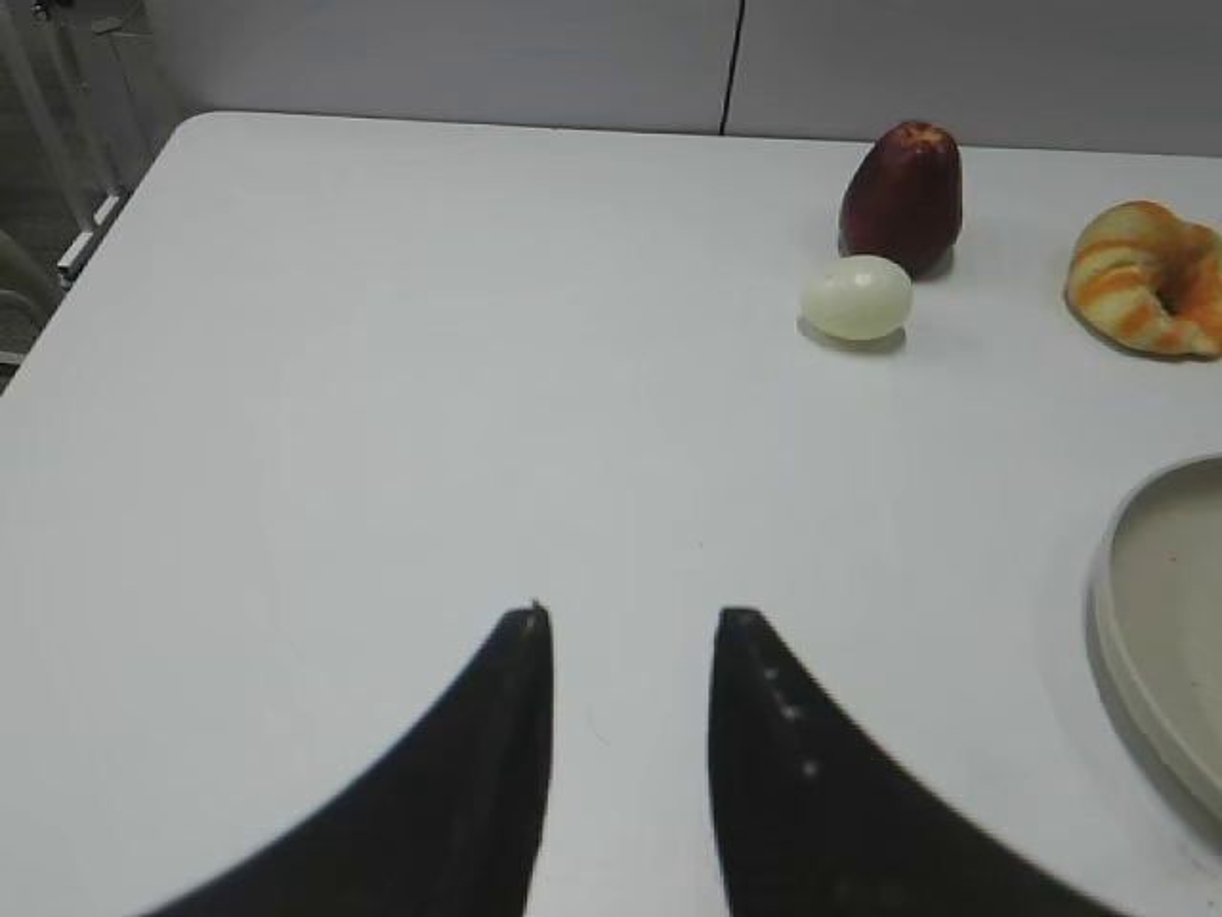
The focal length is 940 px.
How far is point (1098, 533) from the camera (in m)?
0.41
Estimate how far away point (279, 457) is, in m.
0.43
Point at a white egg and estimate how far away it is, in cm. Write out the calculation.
Pixel: (860, 300)
Edges: (802, 298), (911, 298)
Size in pixels = 911 - 802 = 109 px
Real size ≈ 5.4 cm
Distance = focal length · real size / size in pixels = 940 · 5.4 / 109 = 46.6 cm
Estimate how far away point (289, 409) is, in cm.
45.1
